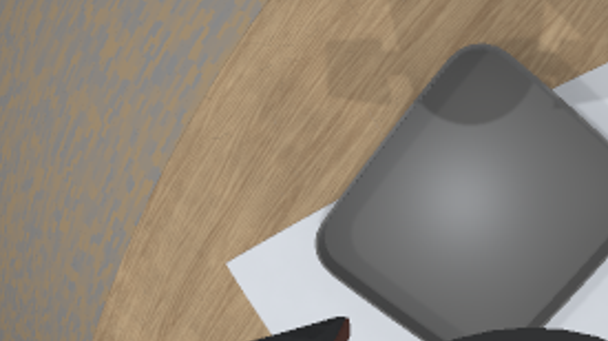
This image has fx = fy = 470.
The depth at the tray at pixel (480,204) is 32.1 cm.
The depth at pixel (23,306) is 195.2 cm.
The depth at pixel (29,231) is 183.0 cm.
The depth at pixel (410,295) is 35.0 cm.
